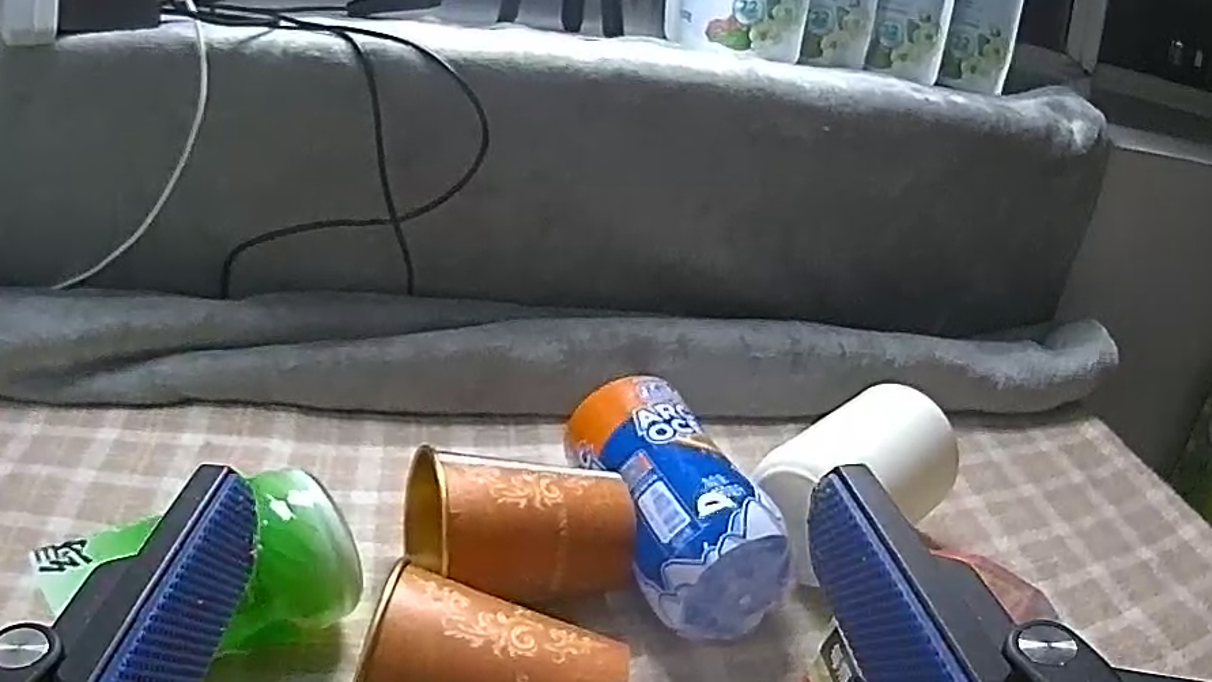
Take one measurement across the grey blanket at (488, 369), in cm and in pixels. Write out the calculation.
Physical size ~ 6.3 cm
Edges: (487, 415), (491, 304)
Size in the image = sqrt((491 - 487)**2 + (415 - 304)**2) = 111 px
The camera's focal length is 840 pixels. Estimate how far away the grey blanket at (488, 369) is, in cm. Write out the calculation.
Distance from the camera = focal length * physical size / size in the image = 840 * 6.3 / 111 = 47.7 cm
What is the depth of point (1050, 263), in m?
0.535
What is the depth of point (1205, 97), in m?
1.390
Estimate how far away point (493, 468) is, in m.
0.316
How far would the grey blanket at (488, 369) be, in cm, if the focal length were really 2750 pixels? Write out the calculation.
Distance from the camera = focal length * physical size / size in the image = 2750 * 6.3 / 111 = 156.1 cm
